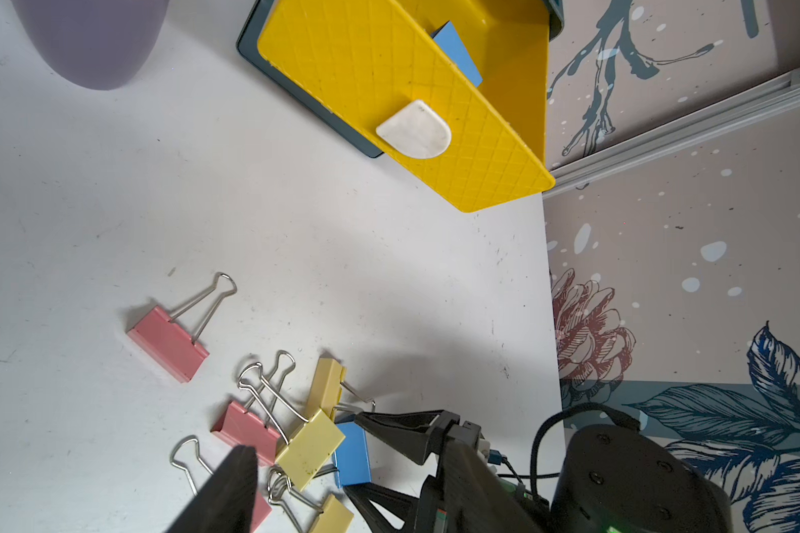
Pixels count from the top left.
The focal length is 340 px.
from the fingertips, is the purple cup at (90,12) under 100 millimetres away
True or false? false
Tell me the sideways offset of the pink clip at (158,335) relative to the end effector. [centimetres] left by 13.5
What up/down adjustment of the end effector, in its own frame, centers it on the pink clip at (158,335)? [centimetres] down by 6.0
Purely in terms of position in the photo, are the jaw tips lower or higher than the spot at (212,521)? higher
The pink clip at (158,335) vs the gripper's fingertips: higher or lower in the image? higher
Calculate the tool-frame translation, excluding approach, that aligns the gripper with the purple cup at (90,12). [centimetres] left by 14.2 and up by 11.9
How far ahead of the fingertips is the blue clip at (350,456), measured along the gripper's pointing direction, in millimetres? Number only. 134
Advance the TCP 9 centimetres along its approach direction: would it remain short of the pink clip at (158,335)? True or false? true
